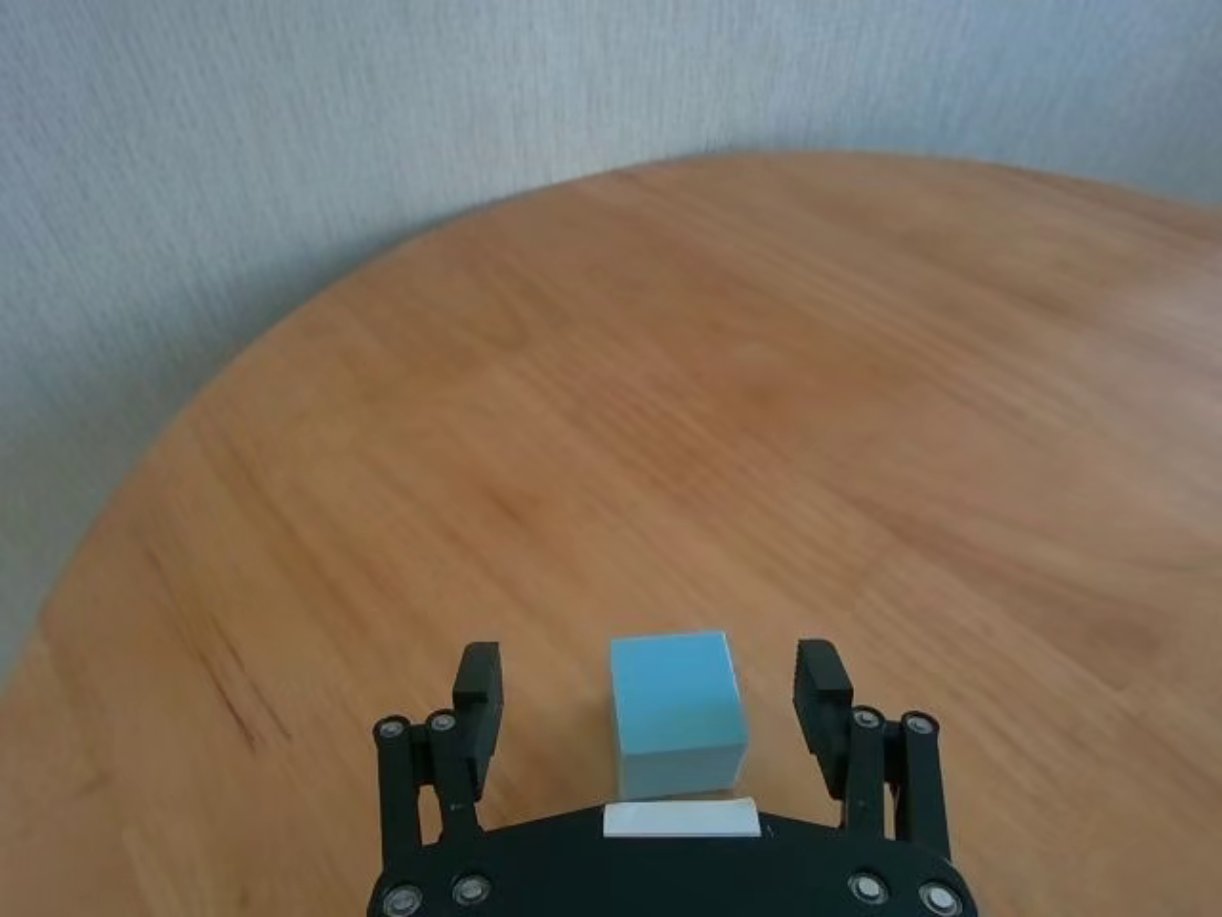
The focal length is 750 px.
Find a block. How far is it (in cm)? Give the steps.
Position in the image: (680, 721)
Edges: (616, 719), (744, 710)
Size in pixels = √((744 − 616)² + (719 − 710)²) = 128 px
Actual size ≈ 3.0 cm
Distance from the camera = focal length × actual size / size in pixels = 750 × 3.0 / 128 = 17.6 cm
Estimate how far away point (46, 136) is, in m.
0.306
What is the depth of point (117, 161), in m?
0.323
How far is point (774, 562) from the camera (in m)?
0.244
